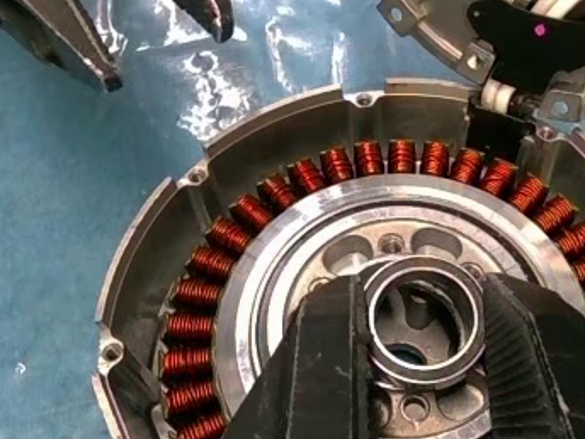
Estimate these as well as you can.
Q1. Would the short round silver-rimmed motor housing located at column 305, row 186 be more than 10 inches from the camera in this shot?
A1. nope

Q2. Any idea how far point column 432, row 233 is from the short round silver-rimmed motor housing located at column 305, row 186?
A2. 1.0 inches

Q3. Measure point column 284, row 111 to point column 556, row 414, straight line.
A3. 3.0 inches

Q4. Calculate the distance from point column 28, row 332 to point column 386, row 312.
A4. 3.1 inches

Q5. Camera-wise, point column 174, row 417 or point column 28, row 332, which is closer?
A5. point column 174, row 417

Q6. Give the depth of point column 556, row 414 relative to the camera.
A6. 2.5 inches

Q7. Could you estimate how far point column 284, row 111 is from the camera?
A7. 4.8 inches

